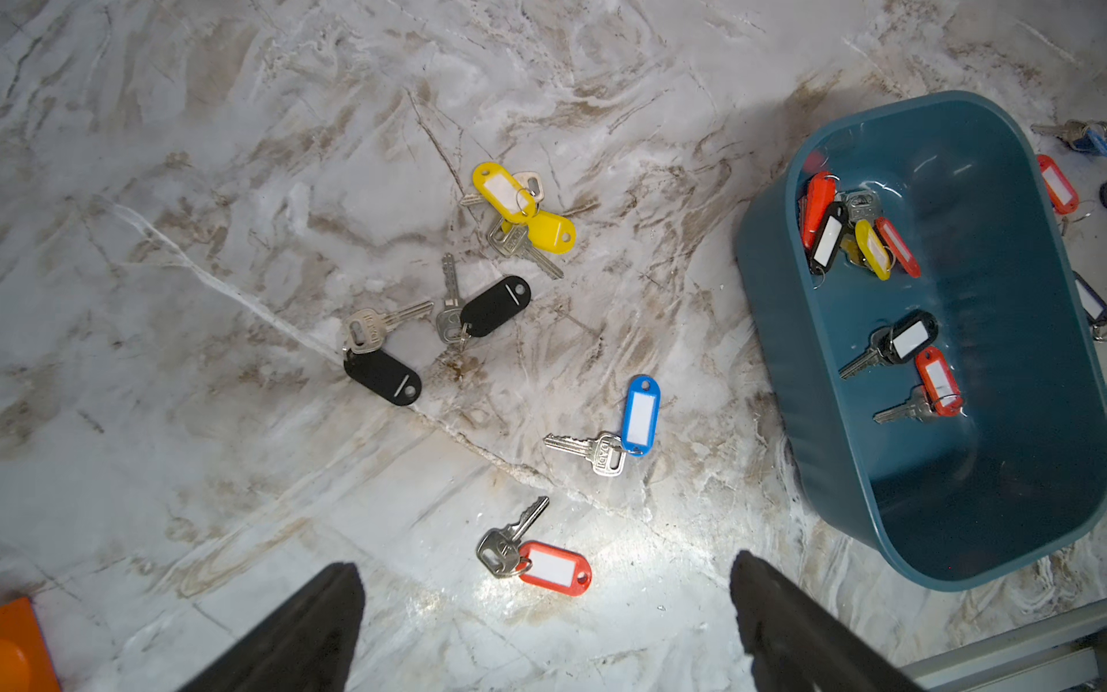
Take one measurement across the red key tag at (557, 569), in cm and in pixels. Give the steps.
Physical size ≈ 4.1 cm
Opposite edges: (529, 561), (591, 580)
Size in the image = sqrt((591 - 529)^2 + (580 - 561)^2) = 65 px
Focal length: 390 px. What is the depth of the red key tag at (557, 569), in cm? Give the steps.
Distance from the camera = focal length * physical size / size in the image = 390 * 4.1 / 65 = 24.6 cm
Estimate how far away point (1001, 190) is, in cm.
23.2
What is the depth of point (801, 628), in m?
0.069
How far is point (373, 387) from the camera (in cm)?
23.1
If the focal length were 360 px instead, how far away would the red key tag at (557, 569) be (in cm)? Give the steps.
Distance from the camera = focal length * physical size / size in the image = 360 * 4.1 / 65 = 22.7 cm
